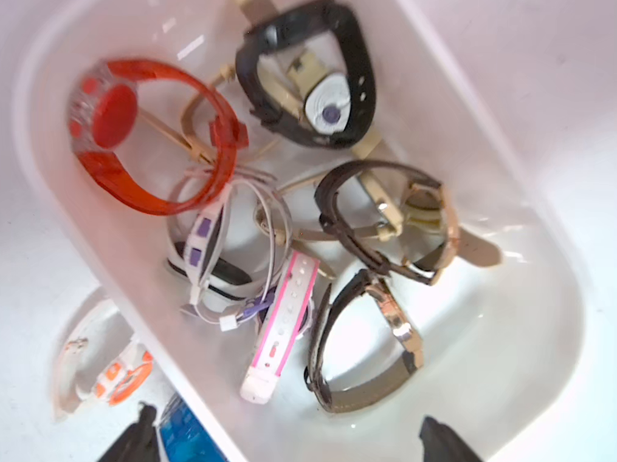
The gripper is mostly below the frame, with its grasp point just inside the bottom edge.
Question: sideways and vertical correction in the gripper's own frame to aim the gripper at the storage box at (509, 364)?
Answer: Right 11.1 cm / down 6.4 cm

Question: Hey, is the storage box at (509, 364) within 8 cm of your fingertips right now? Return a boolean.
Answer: False

